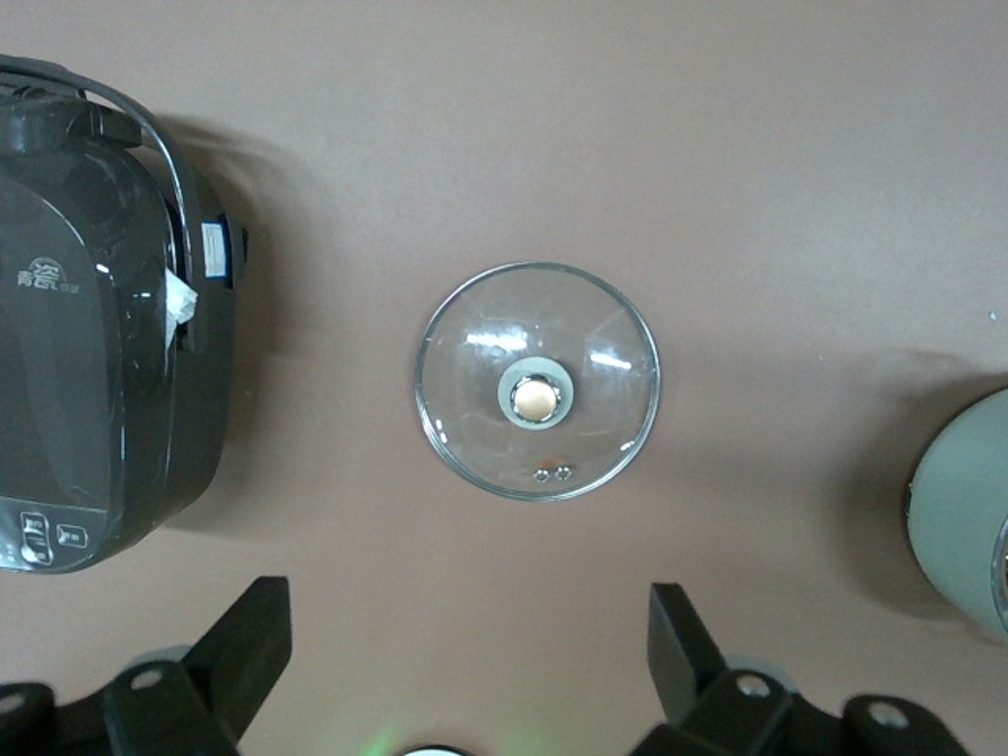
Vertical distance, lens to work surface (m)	0.597
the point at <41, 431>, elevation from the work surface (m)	0.196
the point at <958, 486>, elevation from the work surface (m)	0.079
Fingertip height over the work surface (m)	0.449
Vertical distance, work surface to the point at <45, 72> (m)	0.145
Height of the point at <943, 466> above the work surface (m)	0.051
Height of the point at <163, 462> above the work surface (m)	0.155
